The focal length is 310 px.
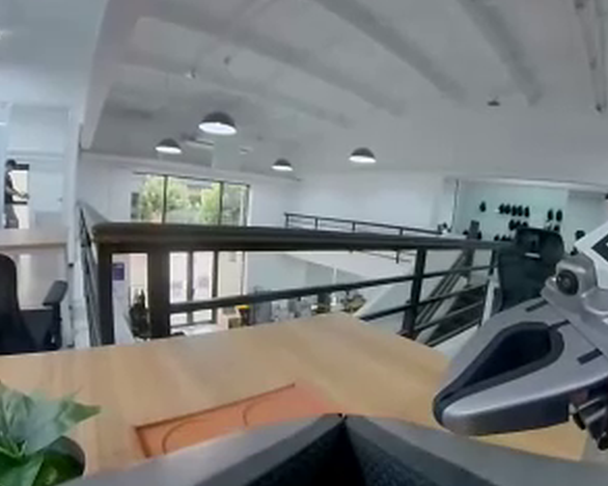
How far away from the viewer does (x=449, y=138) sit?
534.8cm

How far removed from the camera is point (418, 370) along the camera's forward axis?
26.06 inches

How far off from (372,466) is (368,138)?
6570mm

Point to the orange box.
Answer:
(225,420)

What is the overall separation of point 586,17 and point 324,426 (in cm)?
401.0

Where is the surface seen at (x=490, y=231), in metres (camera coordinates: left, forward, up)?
(-3.517, 5.304, 0.255)

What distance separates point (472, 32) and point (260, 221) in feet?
16.36

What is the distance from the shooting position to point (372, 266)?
553.9cm

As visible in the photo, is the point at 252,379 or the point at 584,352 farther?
the point at 252,379

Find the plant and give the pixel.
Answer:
(3, 453)

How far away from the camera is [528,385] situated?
13.7cm

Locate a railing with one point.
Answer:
[264,271]

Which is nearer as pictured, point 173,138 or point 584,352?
point 584,352

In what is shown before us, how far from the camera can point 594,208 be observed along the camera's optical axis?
423.3 centimetres

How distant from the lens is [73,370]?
0.53 m

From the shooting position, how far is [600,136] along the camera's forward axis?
3.68 m

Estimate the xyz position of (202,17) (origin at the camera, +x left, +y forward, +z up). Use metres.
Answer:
(1.371, 3.585, 2.906)

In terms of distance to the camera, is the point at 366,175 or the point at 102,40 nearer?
the point at 102,40

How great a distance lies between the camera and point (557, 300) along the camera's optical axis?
0.17 metres

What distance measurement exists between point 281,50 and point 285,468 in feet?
16.74
